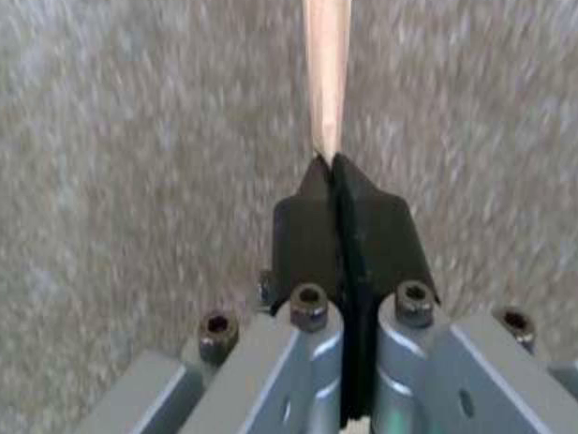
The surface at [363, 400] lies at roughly 4 inches from the camera.
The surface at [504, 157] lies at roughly 6 inches from the camera.
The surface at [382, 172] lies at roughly 6 inches from the camera.
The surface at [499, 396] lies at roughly 3 inches from the camera.
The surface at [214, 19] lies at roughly 6 inches from the camera.
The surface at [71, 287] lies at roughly 6 inches from the camera.
